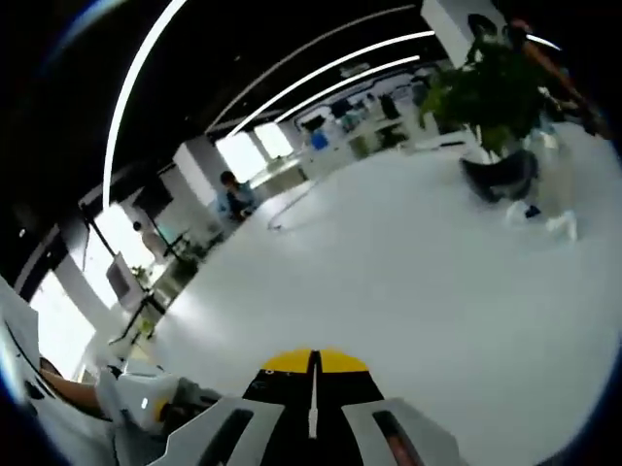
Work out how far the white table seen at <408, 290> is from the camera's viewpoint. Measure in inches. Roughly 10 inches from the viewpoint.
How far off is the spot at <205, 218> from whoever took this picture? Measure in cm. It's roughly 409 centimeters from the lens.
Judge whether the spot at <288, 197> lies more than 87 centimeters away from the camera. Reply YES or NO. YES
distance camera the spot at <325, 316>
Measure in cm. The depth is 31 centimeters.
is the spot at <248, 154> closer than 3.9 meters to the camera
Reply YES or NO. NO
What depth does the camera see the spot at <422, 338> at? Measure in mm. The depth is 198 millimeters.
